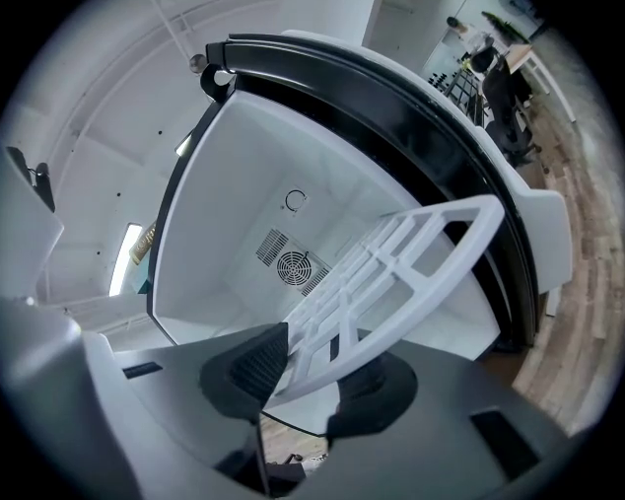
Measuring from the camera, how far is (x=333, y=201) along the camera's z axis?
0.292 metres

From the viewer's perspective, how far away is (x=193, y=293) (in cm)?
26.0

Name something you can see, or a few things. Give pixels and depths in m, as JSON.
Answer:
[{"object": "fan vent", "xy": [291, 266], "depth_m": 0.333}]

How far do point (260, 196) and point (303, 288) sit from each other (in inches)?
8.68

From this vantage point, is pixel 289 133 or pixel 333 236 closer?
pixel 289 133

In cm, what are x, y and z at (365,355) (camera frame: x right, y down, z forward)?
(2.3, 4.6, 5.5)

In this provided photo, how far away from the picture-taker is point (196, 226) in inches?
6.89

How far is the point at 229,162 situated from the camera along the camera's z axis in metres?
0.151

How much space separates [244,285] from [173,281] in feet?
0.620

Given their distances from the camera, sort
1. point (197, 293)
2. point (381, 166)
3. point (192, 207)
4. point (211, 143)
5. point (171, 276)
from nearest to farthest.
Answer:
point (381, 166) < point (211, 143) < point (192, 207) < point (171, 276) < point (197, 293)

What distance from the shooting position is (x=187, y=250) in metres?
0.185

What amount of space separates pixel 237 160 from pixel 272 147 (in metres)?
0.056

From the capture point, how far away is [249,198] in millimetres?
248

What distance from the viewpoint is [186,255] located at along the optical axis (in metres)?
0.189

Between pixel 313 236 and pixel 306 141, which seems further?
pixel 313 236

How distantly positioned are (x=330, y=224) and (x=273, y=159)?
0.537ft

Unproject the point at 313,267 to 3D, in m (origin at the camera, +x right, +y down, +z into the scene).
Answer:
(0.003, 0.039, 0.326)

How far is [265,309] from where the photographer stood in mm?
368
